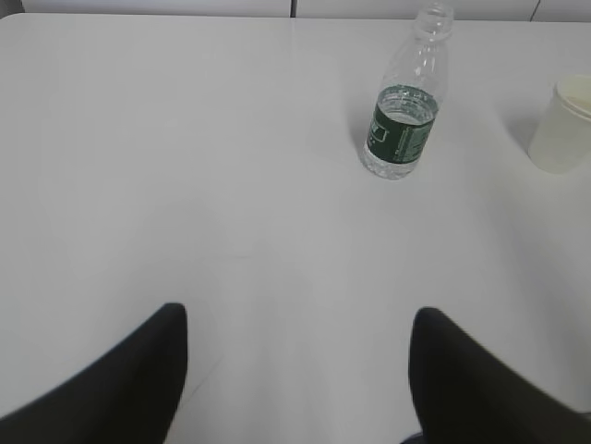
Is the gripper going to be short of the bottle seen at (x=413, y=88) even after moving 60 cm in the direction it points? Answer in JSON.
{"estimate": false}
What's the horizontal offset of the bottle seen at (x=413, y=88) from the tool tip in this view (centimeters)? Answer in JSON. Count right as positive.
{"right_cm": 9.6}
